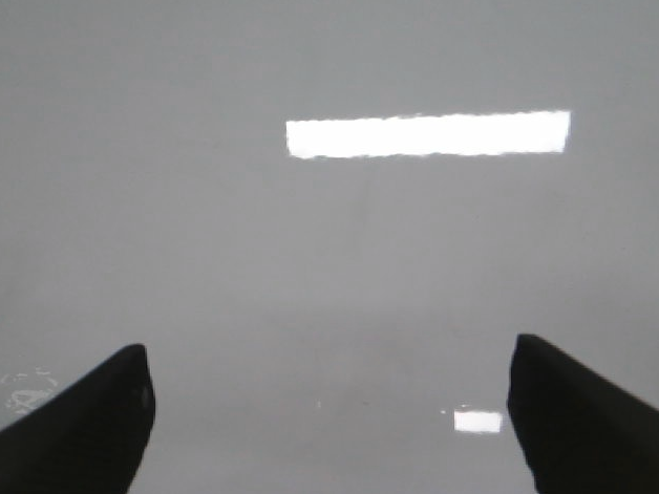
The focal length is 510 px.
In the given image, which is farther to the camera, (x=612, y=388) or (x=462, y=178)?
(x=462, y=178)

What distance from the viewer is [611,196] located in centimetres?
34.1

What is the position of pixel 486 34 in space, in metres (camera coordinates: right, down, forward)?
(0.116, -0.157, 0.378)

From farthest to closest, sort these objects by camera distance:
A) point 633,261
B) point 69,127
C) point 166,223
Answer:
point 69,127 > point 166,223 > point 633,261

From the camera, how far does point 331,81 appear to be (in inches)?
15.03

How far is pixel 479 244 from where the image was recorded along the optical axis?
13.46 inches

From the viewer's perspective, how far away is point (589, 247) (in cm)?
33.5

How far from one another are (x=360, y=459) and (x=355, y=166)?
7.63 inches

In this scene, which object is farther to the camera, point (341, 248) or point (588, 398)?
point (341, 248)

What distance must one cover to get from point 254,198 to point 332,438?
0.17m

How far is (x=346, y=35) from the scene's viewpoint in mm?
389

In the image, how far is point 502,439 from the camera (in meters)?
0.32

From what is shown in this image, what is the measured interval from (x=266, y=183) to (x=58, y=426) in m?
0.30

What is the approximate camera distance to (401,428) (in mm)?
323

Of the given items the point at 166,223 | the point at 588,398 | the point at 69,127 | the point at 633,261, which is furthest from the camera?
the point at 69,127

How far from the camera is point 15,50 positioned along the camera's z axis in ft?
1.36

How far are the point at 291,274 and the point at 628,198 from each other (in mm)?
229

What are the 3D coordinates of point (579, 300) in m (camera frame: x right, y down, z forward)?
(0.159, 0.034, 0.327)

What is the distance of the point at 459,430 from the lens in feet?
1.04

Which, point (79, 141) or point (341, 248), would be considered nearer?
point (341, 248)

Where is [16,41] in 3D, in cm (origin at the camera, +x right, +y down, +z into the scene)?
(-25.2, -16.6, 41.6)

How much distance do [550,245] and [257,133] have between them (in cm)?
21.8

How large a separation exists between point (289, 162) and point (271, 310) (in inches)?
4.24
